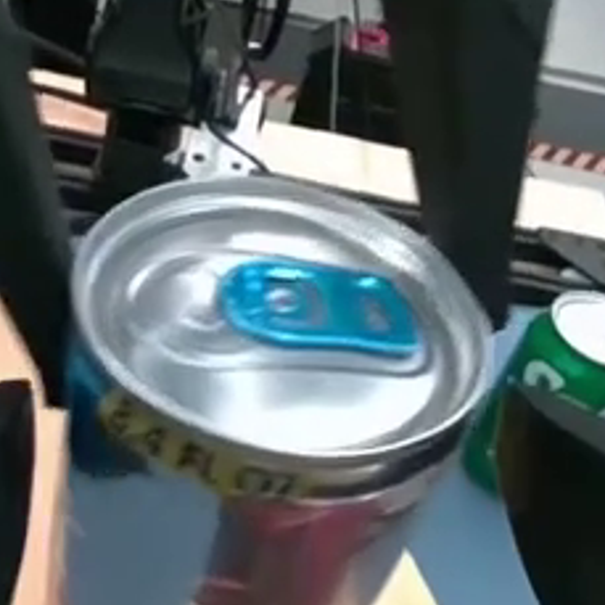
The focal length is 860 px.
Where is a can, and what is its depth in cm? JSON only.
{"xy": [281, 355], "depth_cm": 10.2}
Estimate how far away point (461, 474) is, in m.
0.505
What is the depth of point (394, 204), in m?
0.680
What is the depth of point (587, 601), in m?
0.087
